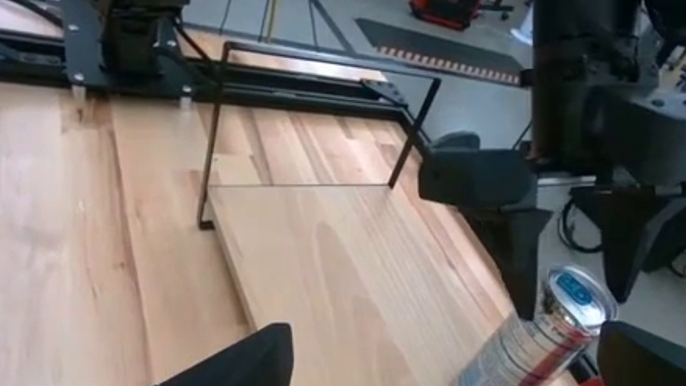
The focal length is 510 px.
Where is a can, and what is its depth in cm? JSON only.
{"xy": [530, 349], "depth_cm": 32.7}
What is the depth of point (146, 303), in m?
0.40
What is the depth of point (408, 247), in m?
0.50
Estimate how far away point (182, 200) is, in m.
0.49
